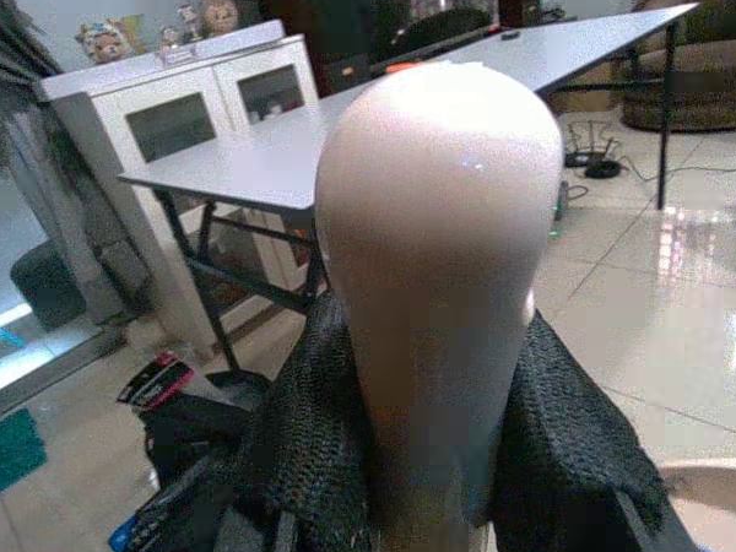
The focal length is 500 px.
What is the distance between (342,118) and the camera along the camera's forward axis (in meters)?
0.064

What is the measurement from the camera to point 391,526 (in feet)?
0.236

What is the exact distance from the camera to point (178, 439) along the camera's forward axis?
0.863 m

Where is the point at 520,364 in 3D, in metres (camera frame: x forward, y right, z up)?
(0.065, 0.020, -0.012)

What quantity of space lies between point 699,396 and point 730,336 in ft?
0.667

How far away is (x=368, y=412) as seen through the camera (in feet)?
0.203

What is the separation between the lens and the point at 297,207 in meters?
0.602

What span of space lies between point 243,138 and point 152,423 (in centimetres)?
58.9

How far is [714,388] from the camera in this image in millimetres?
962

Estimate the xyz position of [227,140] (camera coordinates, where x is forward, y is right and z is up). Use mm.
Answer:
(1070, -301, 291)

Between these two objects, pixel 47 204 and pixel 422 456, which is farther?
pixel 47 204

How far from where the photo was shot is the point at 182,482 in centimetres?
80.9

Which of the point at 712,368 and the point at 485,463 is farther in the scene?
the point at 712,368

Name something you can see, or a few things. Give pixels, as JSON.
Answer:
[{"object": "broom handle", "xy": [438, 256]}]

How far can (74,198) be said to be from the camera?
53.41 inches

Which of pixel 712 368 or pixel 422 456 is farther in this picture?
pixel 712 368

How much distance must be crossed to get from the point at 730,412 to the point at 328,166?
1.120 meters

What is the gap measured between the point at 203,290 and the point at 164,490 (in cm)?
43.4
